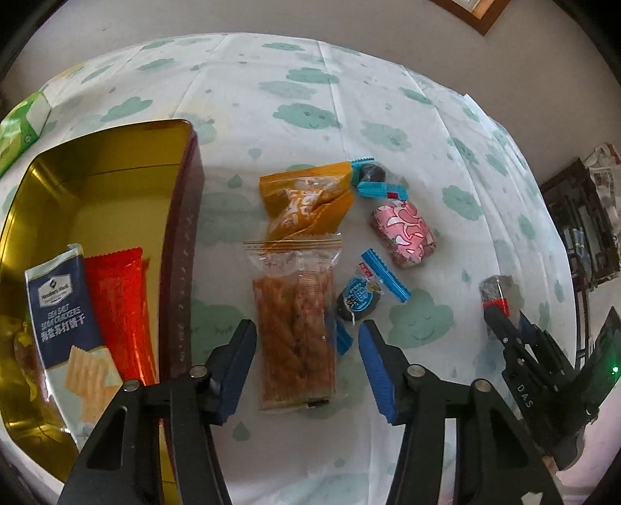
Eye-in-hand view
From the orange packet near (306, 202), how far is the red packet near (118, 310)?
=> 5.2 inches.
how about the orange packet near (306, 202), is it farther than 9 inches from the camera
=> No.
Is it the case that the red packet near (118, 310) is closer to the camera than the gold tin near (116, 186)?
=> Yes.
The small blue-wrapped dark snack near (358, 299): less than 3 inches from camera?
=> No.
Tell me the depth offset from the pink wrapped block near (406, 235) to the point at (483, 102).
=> 26.4 inches.
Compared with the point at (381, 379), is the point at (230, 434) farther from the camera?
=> Yes.
